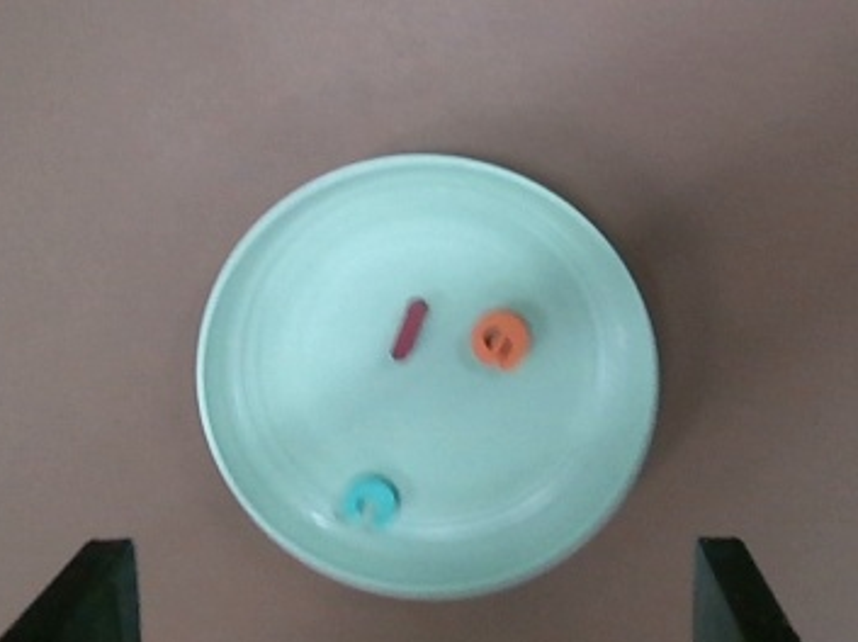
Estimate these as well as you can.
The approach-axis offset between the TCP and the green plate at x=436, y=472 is 25.7 centimeters.
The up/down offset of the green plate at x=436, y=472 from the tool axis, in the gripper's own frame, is 8.3 centimeters down.
